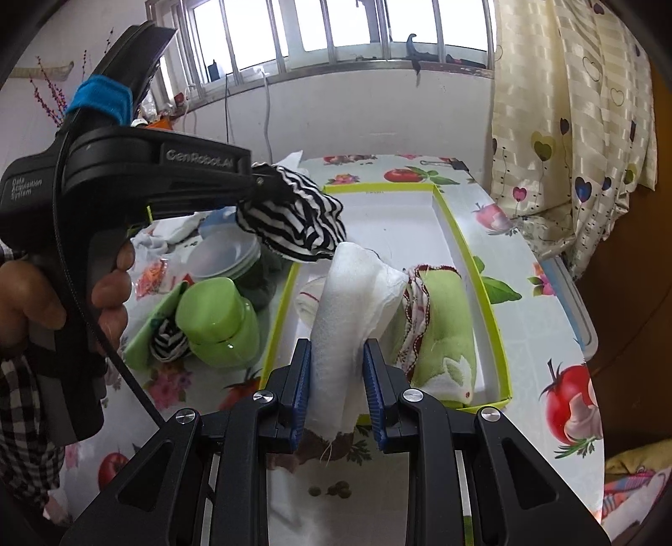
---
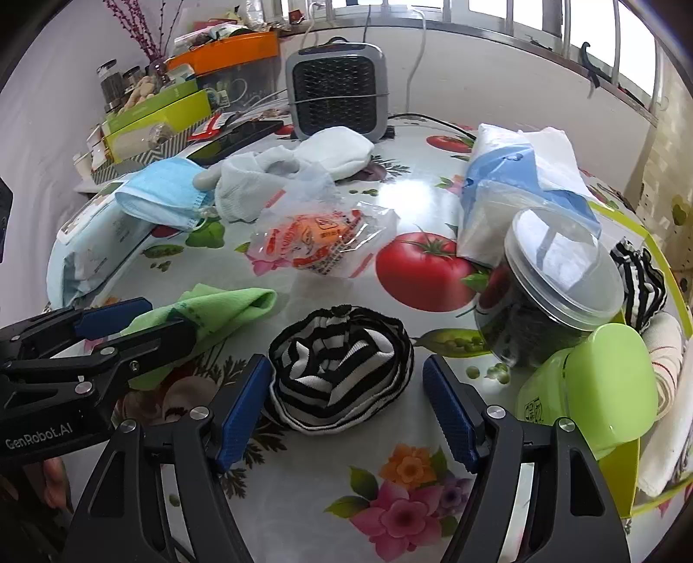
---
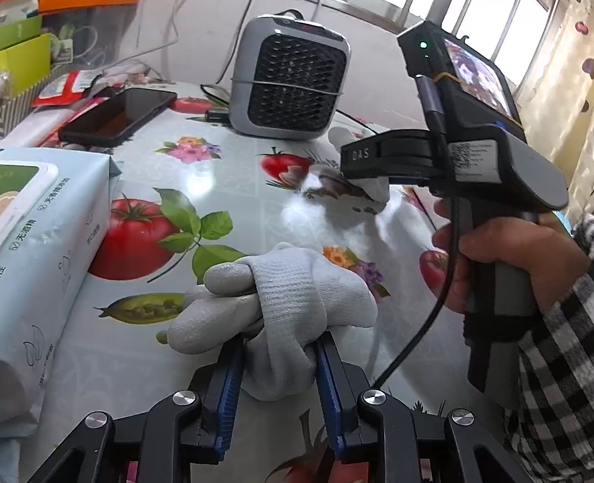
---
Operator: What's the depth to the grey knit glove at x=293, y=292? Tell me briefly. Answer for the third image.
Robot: Estimated at 0.106 m.
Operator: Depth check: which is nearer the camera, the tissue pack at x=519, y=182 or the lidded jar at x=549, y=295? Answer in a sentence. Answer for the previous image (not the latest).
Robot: That would be the lidded jar.
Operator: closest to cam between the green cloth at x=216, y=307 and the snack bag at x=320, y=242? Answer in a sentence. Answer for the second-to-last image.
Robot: It looks like the green cloth is nearer.
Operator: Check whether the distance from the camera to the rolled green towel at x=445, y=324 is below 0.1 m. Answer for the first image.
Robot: No
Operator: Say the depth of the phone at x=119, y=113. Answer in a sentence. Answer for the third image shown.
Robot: It's 0.250 m away.
